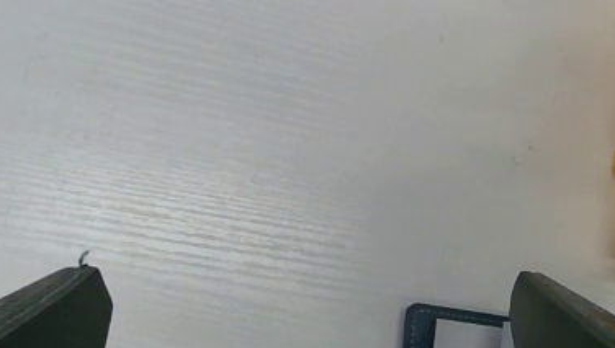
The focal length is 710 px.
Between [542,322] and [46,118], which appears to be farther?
[46,118]

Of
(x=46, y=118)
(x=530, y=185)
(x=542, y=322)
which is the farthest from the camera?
(x=530, y=185)

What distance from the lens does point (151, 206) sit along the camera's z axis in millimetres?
311

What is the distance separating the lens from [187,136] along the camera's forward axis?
0.319m

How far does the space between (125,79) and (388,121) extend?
0.122 m

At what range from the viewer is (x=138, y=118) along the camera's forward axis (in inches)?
12.50

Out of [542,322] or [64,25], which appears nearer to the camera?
[542,322]

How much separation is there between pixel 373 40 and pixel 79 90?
0.451ft

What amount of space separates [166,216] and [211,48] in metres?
0.080

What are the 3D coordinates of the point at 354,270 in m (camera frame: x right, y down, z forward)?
(0.021, 0.044, 0.319)

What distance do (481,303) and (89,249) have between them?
0.177 m

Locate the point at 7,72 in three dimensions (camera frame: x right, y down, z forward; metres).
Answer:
(-0.130, -0.044, 0.313)

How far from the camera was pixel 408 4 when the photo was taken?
350 mm

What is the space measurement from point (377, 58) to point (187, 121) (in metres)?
0.095

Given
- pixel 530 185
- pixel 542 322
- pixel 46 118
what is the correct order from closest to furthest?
1. pixel 542 322
2. pixel 46 118
3. pixel 530 185

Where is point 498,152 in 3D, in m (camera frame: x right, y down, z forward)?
(0.092, -0.010, 0.341)

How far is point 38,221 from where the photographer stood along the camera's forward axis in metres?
0.302

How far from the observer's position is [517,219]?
336 millimetres

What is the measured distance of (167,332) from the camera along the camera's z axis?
0.301m

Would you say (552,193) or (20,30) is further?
(552,193)

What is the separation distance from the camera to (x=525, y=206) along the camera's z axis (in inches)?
13.31

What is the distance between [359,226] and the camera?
323 millimetres

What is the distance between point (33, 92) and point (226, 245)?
4.22 inches
